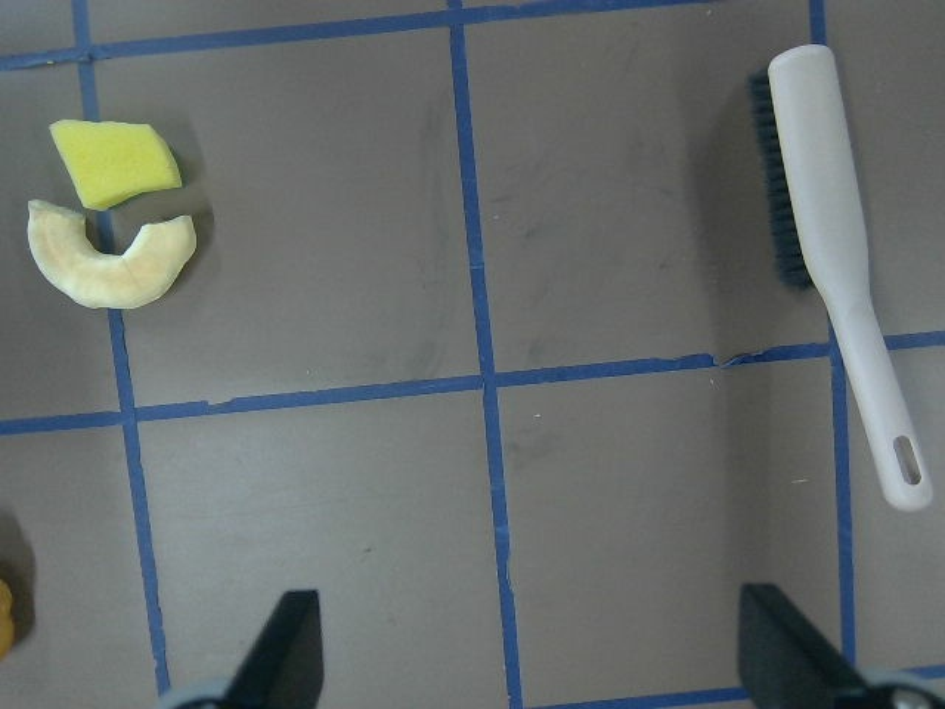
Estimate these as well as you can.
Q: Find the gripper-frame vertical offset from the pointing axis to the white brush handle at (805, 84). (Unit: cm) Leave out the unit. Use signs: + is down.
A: -19.3
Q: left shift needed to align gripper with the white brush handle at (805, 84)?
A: No.
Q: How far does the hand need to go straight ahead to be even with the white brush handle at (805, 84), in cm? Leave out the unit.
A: 25.4
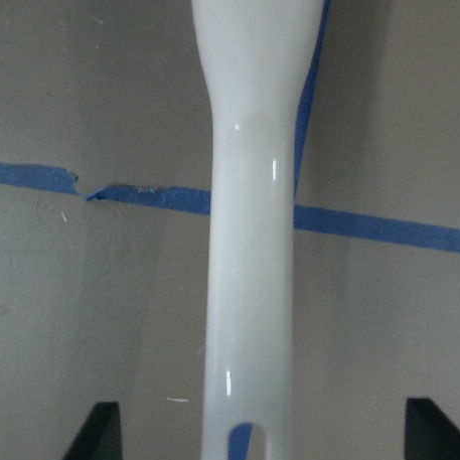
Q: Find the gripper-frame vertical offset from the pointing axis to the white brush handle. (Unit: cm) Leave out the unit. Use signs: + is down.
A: -11.5
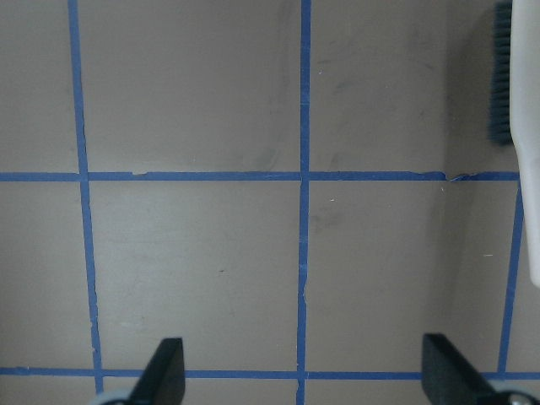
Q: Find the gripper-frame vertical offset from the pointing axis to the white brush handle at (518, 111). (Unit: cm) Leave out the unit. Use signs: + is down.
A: -12.4
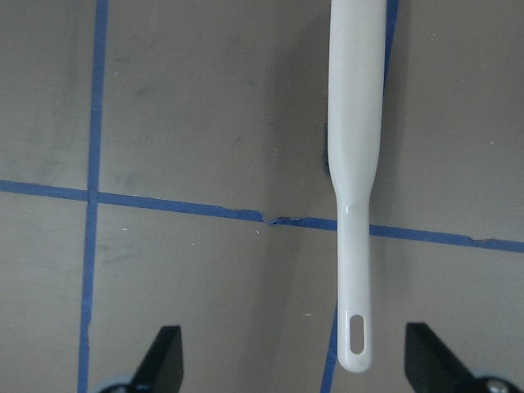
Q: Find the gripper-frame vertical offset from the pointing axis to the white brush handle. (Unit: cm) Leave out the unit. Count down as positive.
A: -15.8
